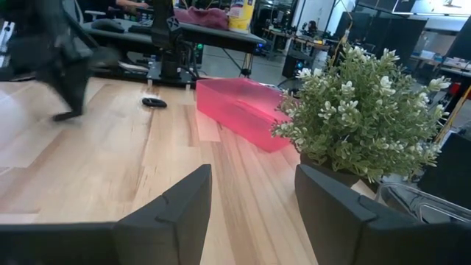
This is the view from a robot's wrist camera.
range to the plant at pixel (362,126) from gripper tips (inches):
6.7
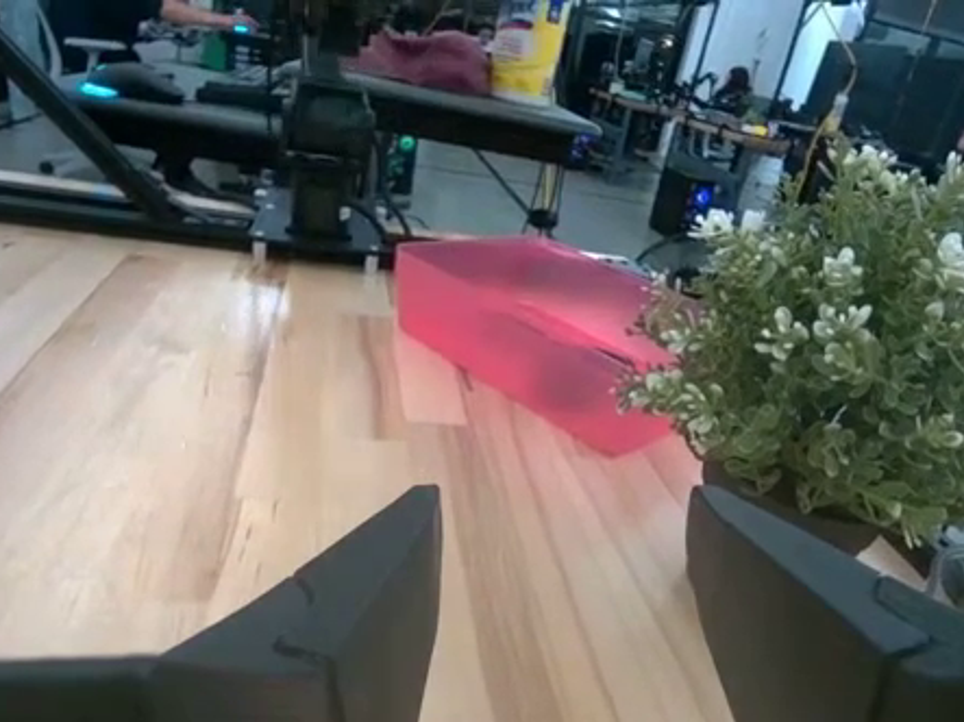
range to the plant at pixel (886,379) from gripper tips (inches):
6.7
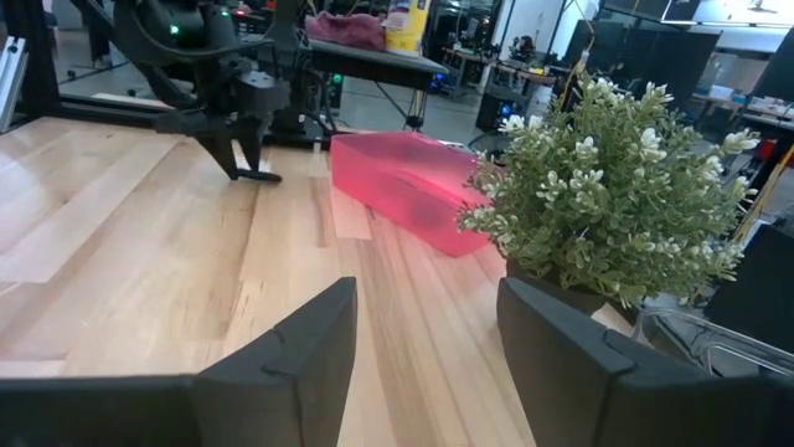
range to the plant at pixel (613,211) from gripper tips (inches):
6.8
